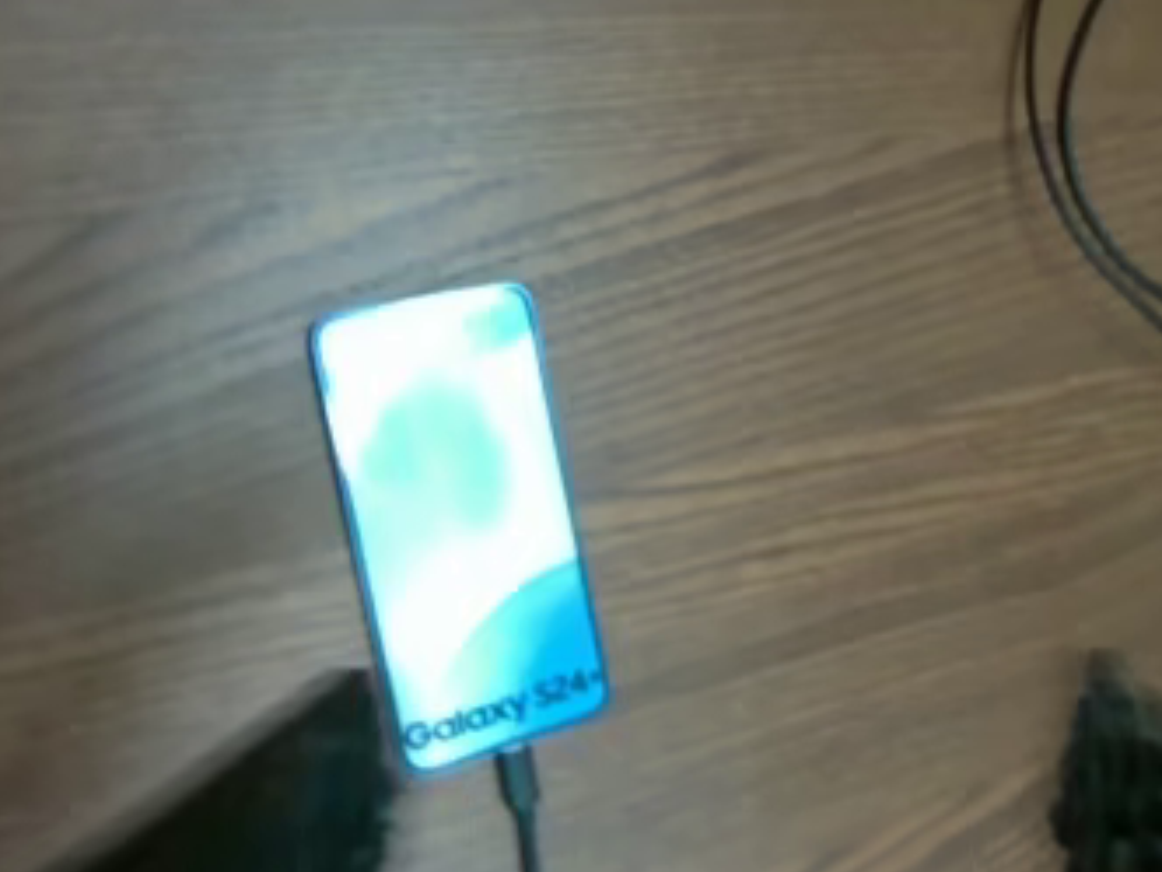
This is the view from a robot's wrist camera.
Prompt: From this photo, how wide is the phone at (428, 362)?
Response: Approximately 0.073 m

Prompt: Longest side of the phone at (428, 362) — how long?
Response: Approximately 0.159 m

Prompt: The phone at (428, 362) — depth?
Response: Approximately 0.391 m

